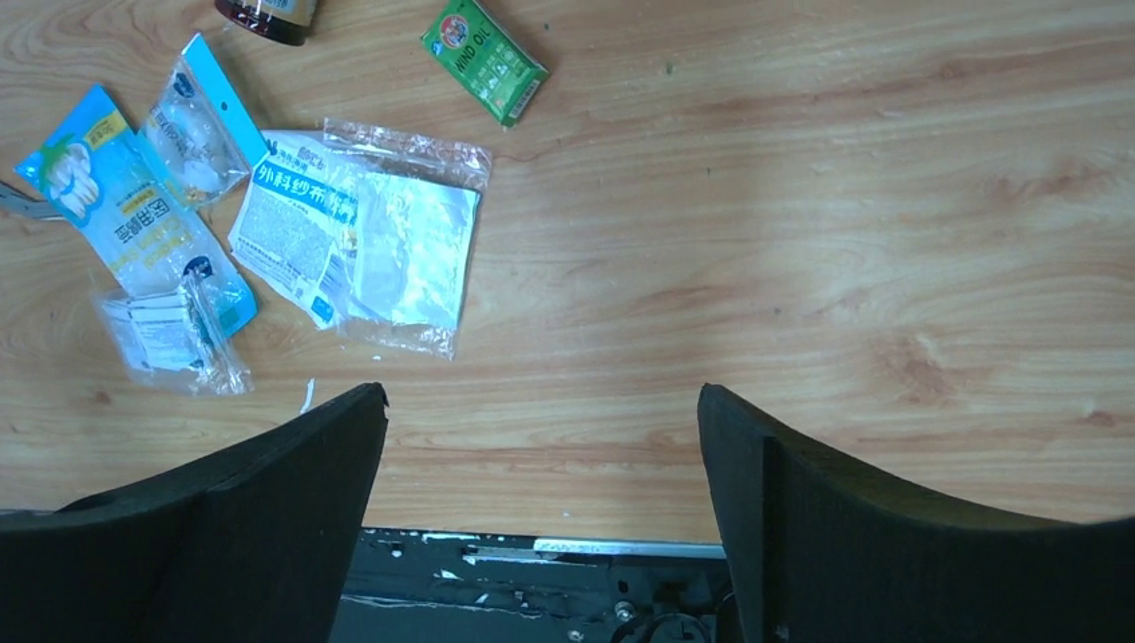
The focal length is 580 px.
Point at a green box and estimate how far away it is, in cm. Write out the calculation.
Pixel: (466, 39)
Edges: (460, 84), (508, 35)
Size in the image = √((508 − 460)² + (84 − 35)²) = 69 px
Actual size ≈ 3.4 cm
Depth = focal length × actual size / size in the image = 580 × 3.4 / 69 = 28.6 cm
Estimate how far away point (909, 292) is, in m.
0.285
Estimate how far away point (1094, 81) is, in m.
0.240
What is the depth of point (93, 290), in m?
0.431
